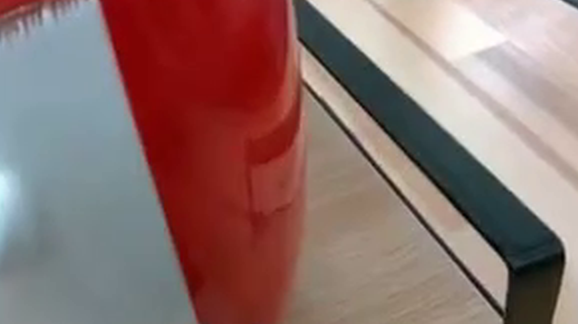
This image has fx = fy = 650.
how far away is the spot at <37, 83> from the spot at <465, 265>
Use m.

0.119 m

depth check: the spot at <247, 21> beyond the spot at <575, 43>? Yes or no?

no

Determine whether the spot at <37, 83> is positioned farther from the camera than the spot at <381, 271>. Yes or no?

no

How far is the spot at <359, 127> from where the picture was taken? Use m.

0.213 m

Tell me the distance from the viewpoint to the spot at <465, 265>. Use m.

0.166 m

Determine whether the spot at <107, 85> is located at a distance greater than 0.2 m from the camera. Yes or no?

no

